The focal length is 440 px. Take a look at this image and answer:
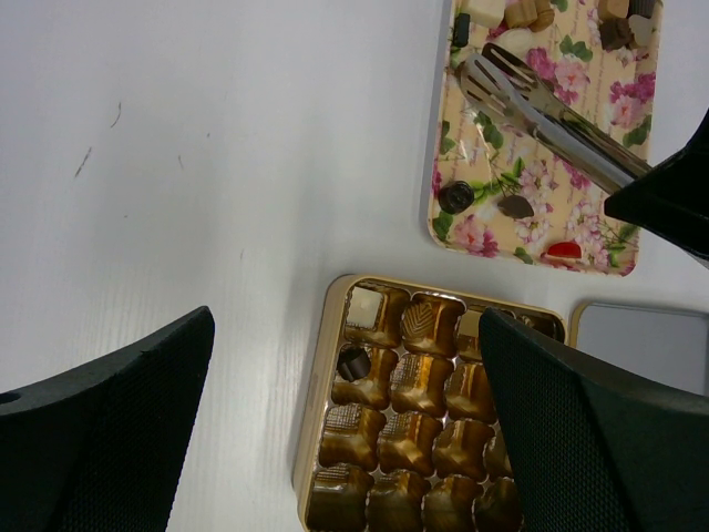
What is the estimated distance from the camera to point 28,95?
0.292m

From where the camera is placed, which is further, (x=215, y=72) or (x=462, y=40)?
(x=462, y=40)

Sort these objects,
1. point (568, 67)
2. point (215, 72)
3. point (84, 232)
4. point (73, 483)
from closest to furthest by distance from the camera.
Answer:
point (73, 483), point (84, 232), point (215, 72), point (568, 67)

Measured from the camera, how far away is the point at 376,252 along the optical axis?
0.351 m

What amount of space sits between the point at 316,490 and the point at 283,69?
0.317 metres

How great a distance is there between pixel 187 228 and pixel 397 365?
186mm

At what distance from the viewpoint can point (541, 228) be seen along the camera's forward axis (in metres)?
0.386

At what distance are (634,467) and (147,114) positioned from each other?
1.118 feet

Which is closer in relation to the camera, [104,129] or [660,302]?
[104,129]

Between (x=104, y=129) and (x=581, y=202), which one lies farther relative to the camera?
(x=581, y=202)

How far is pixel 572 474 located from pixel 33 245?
13.30 inches

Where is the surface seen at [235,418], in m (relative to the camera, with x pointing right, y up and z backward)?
(-0.090, -0.112, -0.324)

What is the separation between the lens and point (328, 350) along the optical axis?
0.299m

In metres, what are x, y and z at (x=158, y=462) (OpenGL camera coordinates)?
(-0.049, -0.048, -0.107)

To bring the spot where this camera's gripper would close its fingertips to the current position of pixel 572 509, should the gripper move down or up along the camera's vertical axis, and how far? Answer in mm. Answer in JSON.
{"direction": "down", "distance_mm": 32}

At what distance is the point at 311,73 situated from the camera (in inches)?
13.36

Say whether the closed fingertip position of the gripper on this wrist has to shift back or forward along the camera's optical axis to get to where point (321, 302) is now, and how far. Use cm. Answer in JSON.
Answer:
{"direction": "forward", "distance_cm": 19.1}

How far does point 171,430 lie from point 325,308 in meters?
0.218

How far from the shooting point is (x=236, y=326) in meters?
0.325

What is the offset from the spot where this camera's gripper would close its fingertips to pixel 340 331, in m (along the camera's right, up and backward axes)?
(-0.006, -0.024, -0.138)

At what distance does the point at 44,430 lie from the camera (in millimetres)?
67

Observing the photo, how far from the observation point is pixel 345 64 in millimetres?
346

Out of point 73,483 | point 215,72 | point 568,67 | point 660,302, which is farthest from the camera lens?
point 660,302

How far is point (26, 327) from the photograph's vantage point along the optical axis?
291mm

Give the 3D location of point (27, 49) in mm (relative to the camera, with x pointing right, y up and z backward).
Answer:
(-223, 149, -292)

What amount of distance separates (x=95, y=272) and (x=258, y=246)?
11.3cm

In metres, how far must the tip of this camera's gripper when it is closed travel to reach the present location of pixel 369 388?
0.196
